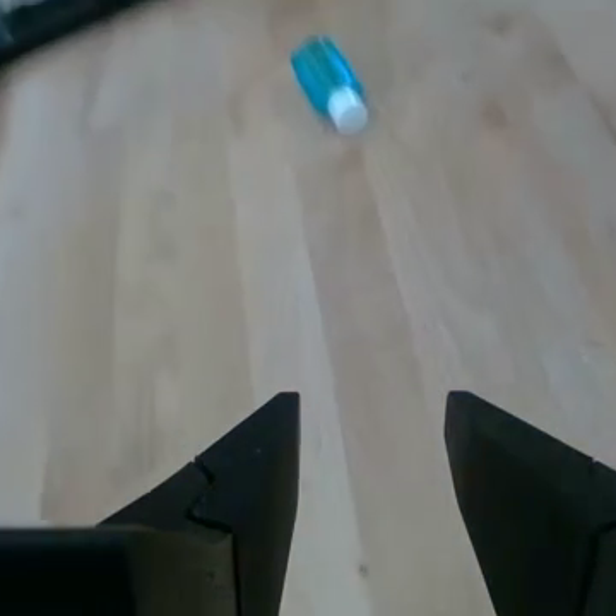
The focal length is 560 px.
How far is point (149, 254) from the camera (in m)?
0.384
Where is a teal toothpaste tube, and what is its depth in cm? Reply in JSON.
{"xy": [331, 82], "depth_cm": 37.9}
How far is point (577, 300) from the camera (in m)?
0.276
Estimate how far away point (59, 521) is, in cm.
31.3
